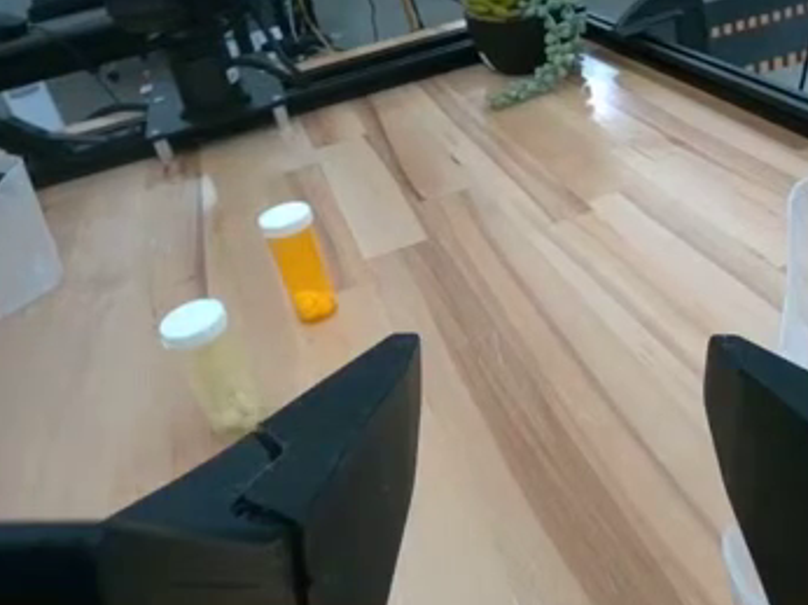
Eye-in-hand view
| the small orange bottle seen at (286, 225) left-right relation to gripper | left |
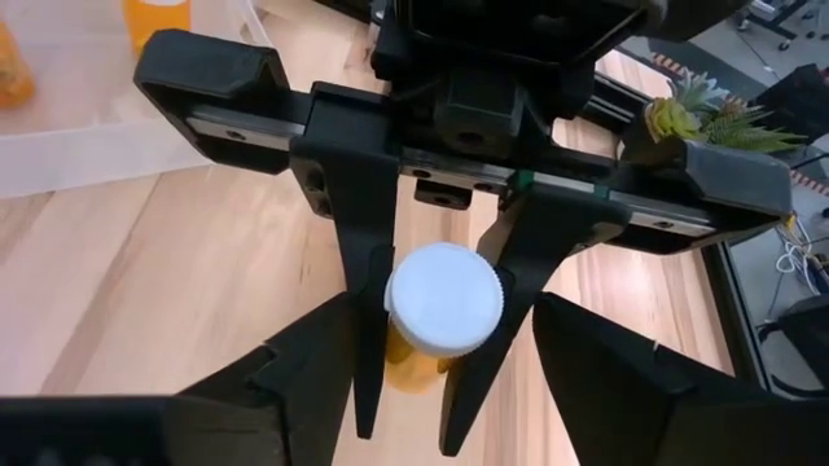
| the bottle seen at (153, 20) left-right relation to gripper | left |
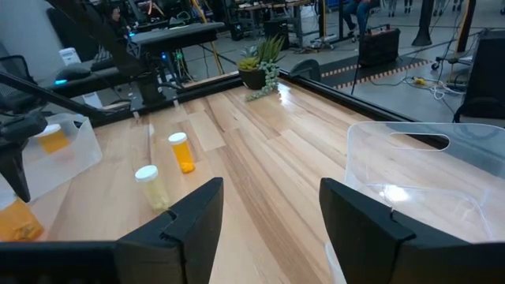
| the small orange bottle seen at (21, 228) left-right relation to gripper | left |
